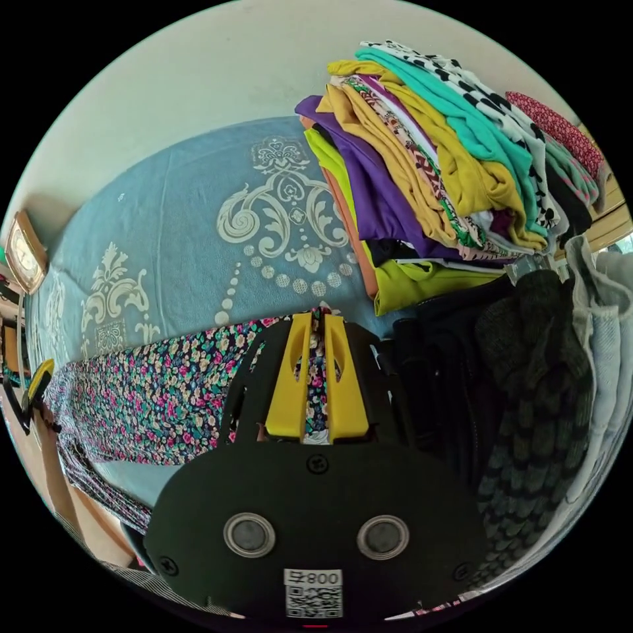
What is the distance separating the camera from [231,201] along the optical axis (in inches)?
11.13

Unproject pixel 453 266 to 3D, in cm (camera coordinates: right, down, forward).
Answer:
(21.1, -8.9, 23.7)

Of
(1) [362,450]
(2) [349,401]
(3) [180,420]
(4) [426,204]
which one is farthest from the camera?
(3) [180,420]

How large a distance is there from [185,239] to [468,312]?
430mm

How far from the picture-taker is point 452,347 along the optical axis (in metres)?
0.13

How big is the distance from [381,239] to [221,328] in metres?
0.25

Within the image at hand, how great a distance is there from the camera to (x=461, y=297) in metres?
0.15

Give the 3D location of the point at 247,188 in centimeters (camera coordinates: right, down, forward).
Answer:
(-13.8, -26.1, 28.8)

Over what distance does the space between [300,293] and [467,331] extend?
8.75 inches

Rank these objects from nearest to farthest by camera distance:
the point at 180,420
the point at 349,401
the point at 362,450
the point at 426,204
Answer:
the point at 362,450, the point at 349,401, the point at 426,204, the point at 180,420

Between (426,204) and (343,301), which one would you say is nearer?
(426,204)

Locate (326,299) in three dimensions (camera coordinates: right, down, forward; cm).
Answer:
(1.2, -3.6, 28.1)

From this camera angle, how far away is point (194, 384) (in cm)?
24.1

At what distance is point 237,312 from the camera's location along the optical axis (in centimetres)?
26.8

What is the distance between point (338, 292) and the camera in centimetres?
28.4

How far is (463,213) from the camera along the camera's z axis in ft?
0.35

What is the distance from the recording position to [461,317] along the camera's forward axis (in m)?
0.14

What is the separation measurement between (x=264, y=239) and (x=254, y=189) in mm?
122

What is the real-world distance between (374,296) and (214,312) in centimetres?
24.5

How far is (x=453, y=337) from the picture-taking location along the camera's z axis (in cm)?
12.9

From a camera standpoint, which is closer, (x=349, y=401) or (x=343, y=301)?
(x=349, y=401)

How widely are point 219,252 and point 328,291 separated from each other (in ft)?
0.64
